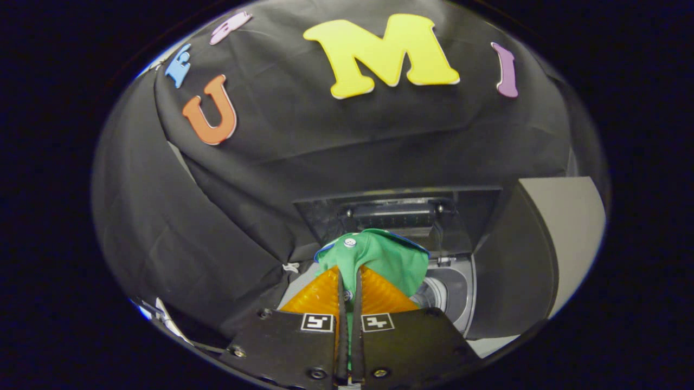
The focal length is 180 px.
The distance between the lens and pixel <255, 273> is 33.4 inches.
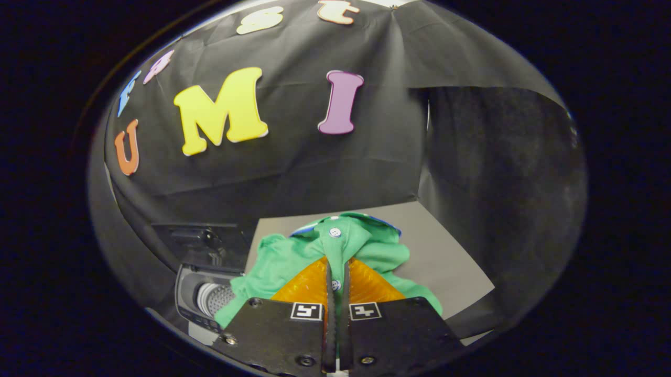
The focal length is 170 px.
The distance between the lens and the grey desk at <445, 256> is 8.9 inches.
